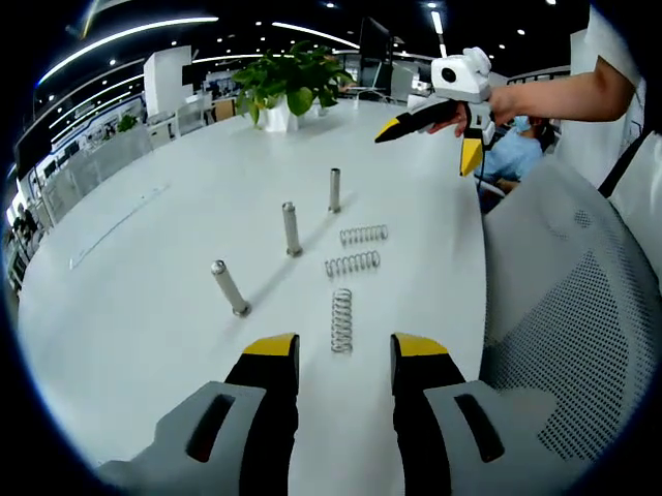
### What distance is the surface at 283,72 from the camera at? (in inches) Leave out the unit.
17.7

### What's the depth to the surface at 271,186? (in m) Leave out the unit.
0.335

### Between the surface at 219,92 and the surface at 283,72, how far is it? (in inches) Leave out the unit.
243.7

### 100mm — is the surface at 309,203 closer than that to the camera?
no

